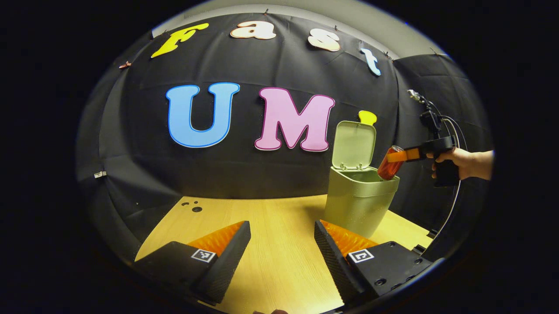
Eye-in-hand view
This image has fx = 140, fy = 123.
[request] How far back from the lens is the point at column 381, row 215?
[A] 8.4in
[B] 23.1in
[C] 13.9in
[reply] [C] 13.9in
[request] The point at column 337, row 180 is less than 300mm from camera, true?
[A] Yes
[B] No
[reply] [B] No
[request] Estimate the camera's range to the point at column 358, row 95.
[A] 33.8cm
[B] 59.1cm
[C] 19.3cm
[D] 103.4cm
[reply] [B] 59.1cm
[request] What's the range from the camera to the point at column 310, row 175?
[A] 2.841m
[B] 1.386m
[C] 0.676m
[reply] [C] 0.676m
